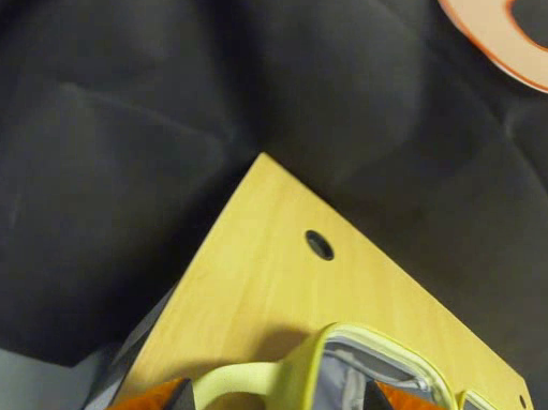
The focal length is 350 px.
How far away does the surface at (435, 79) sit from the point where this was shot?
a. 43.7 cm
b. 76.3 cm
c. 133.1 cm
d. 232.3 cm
a
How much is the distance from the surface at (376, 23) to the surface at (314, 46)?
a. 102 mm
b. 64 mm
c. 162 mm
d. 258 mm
a
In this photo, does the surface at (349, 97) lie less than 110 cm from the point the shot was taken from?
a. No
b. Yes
b
